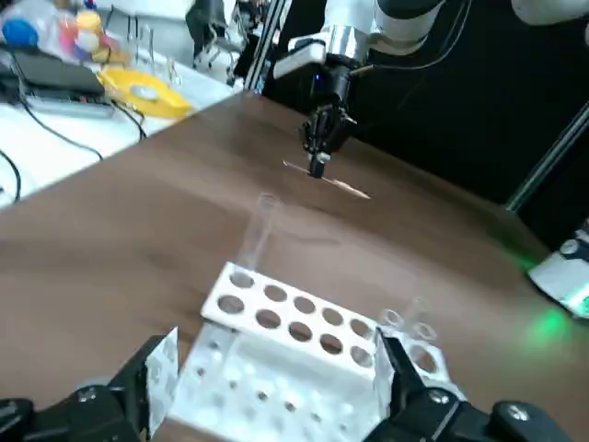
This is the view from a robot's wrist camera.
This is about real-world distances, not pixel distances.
Q: Can you measure point (317, 145) to point (252, 370)?
A: 375 mm.
Q: Find the depth of point (252, 370).
A: 346 mm.
Q: Estimate the camera's range to point (317, 145).
A: 590 mm.
Q: Point (447, 74) — depth?
A: 1282 mm.
Q: Distance of point (139, 198) from the lens?
A: 526 mm.
